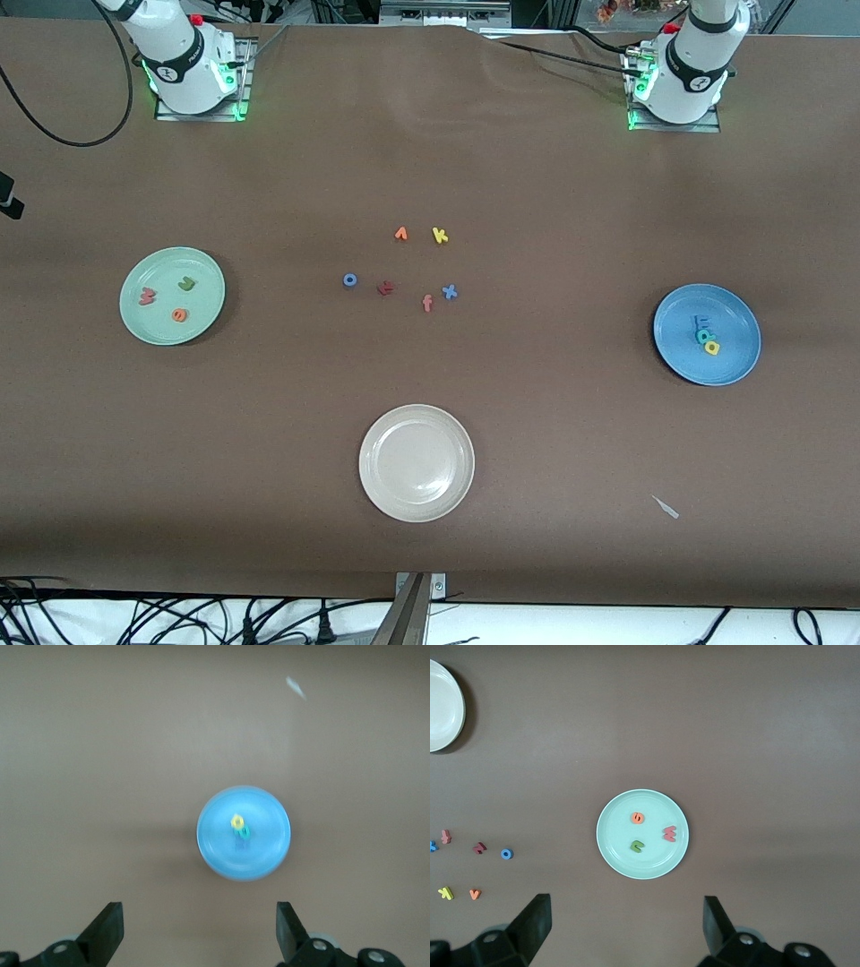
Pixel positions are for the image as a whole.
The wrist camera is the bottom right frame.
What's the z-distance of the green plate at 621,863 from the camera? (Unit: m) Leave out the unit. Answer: 0.584
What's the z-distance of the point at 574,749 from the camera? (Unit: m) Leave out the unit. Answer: 0.572
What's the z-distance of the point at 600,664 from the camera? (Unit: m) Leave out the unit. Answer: 0.543
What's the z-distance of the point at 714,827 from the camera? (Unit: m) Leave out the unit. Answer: 0.567
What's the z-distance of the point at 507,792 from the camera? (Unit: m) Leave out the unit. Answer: 0.599
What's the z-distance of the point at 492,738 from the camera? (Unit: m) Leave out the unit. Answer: 0.585
